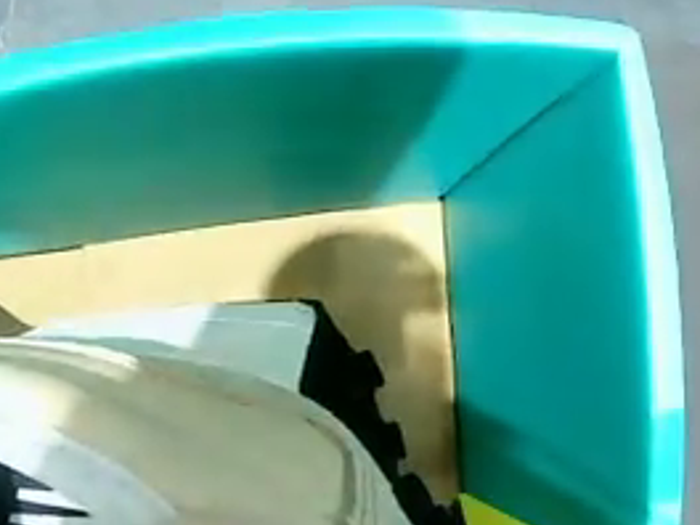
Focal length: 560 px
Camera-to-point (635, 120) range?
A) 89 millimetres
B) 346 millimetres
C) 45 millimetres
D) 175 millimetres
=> A
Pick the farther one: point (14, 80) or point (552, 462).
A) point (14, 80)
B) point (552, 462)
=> B
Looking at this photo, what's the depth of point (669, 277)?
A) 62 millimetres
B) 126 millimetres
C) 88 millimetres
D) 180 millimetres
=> C
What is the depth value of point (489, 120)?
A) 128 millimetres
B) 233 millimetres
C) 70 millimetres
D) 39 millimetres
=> A
